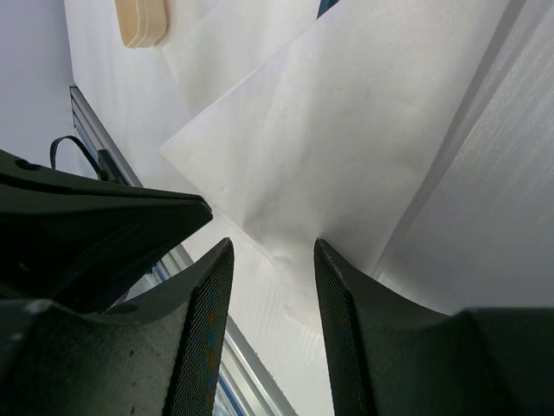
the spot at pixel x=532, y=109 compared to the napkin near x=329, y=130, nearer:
The spot at pixel x=532, y=109.
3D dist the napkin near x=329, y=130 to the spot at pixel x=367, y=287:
7 cm.
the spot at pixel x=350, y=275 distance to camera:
10 cm.
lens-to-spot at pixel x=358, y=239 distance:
14 cm.
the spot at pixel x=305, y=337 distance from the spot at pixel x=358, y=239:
8 cm.
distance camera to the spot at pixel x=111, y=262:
16 cm.
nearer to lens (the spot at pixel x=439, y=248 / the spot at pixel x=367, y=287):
The spot at pixel x=367, y=287.
